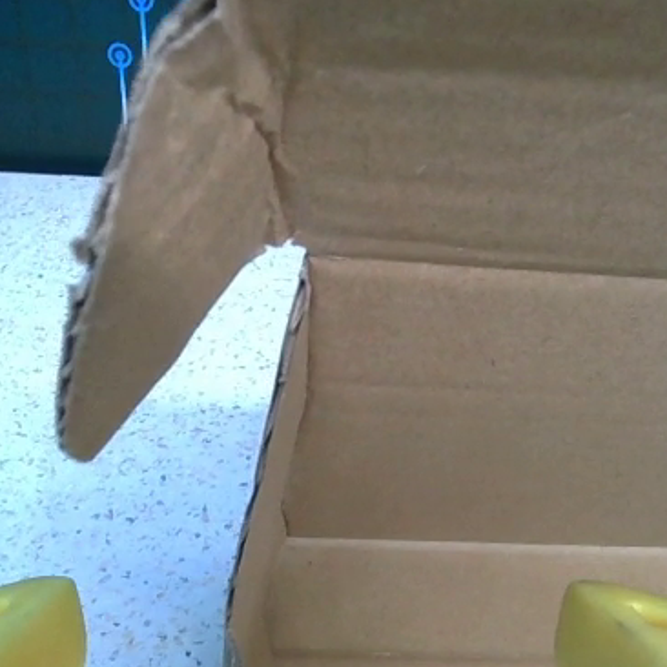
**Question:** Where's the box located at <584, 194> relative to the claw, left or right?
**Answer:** right

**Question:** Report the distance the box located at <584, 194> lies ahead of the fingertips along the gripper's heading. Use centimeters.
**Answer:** 2.2 centimeters

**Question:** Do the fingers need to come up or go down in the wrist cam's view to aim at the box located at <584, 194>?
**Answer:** up

